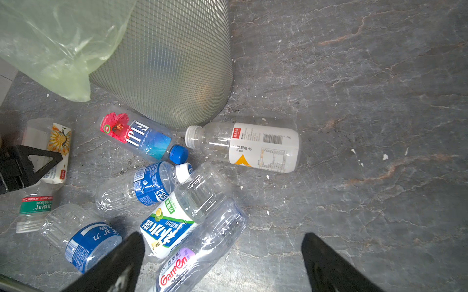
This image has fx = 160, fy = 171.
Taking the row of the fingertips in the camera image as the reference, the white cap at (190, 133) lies above it.
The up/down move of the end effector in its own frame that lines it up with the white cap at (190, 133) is 2 centimeters down.
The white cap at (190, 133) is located 22 centimeters from the end effector's fingertips.
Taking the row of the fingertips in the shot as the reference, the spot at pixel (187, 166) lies above it.
